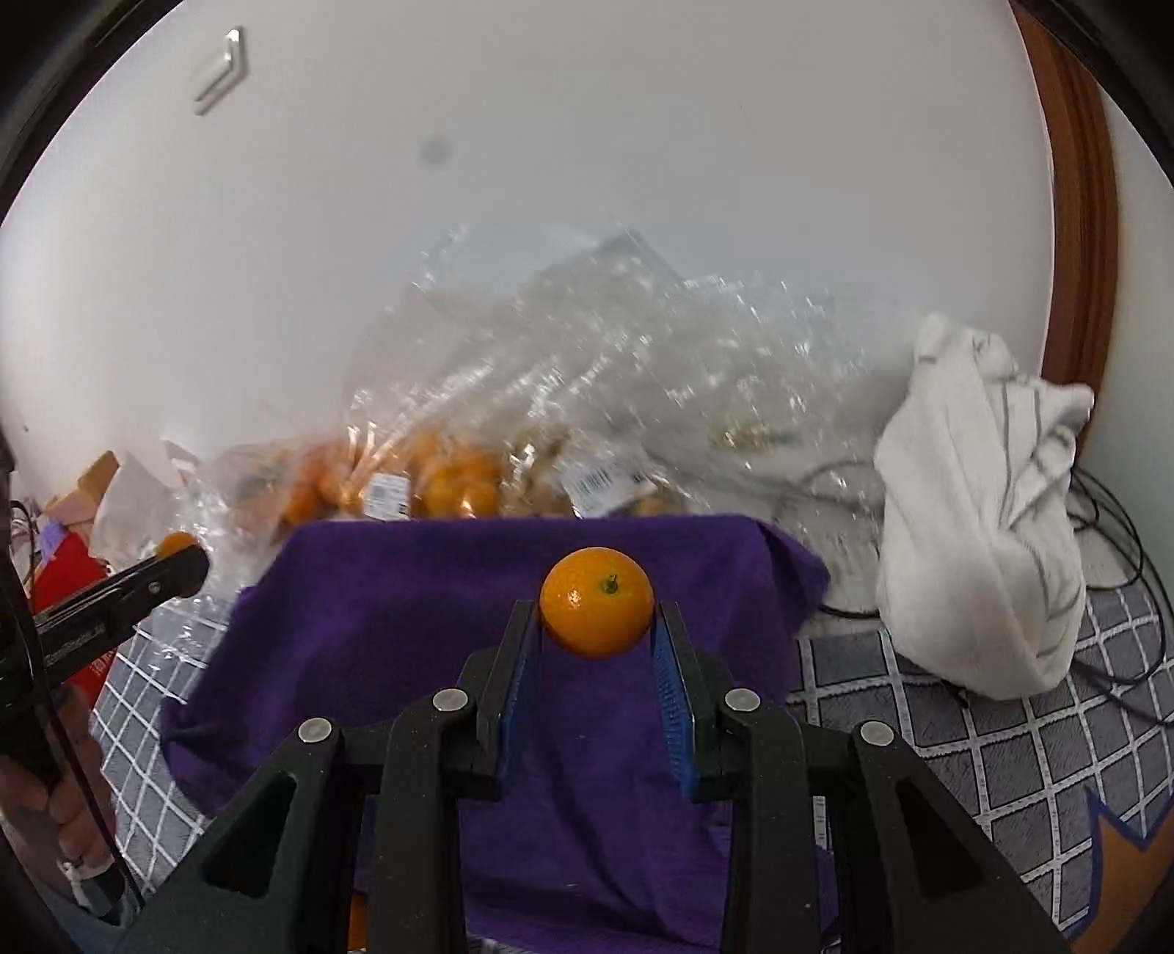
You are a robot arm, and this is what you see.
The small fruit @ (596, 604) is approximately 29 millimeters in width.
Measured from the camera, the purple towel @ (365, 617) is 262 millimeters away.
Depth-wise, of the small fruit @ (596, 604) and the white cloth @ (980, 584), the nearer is the small fruit.
